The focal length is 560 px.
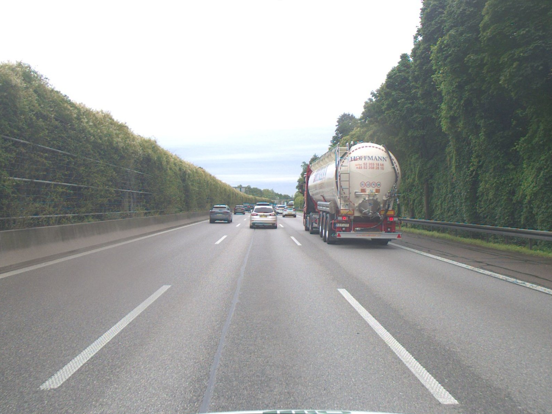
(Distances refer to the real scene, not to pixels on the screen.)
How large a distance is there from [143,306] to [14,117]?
26.7 ft

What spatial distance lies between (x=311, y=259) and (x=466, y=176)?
16.3m

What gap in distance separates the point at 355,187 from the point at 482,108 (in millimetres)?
8641

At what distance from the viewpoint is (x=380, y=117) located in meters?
39.7

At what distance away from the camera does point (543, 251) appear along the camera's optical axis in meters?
18.2

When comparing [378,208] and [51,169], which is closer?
[51,169]

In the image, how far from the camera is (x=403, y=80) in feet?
118

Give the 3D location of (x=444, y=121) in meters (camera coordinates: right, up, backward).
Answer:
(8.21, 3.99, -27.17)

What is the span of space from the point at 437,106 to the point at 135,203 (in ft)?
56.1

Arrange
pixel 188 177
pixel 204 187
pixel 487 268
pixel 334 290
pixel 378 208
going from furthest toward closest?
1. pixel 204 187
2. pixel 188 177
3. pixel 378 208
4. pixel 487 268
5. pixel 334 290

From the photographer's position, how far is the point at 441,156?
116 feet

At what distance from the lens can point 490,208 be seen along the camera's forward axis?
84.4 ft

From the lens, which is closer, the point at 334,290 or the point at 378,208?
the point at 334,290

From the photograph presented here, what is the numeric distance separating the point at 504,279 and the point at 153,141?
24.6 metres

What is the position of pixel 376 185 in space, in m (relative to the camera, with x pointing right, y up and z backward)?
(3.46, 0.70, -19.23)

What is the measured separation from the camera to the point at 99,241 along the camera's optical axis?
19.6 metres

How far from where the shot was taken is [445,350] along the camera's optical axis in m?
6.00

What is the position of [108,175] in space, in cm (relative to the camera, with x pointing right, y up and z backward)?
(-690, 125, -2292)

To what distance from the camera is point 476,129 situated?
2616 centimetres

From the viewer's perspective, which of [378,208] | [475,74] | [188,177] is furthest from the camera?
[188,177]

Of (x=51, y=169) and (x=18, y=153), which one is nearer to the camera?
(x=18, y=153)

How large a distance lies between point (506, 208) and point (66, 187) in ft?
60.8

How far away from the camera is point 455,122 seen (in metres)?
26.3
